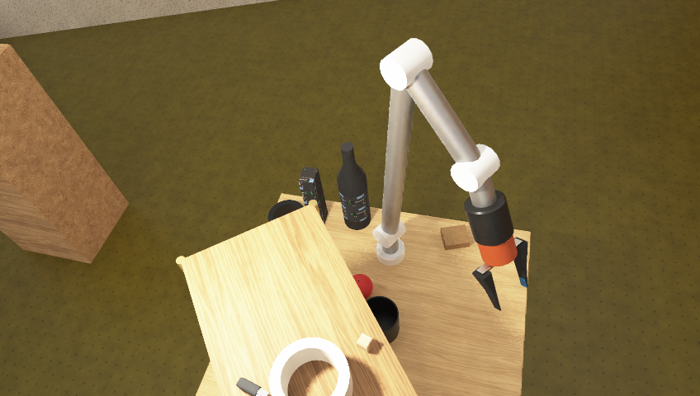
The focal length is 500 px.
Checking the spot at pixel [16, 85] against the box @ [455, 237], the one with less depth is the box @ [455, 237].
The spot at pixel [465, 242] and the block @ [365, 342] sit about 69cm from each other.
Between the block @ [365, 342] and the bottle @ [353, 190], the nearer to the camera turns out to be the block.
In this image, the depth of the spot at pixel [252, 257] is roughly 83cm.
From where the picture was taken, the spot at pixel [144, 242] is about 248cm away.
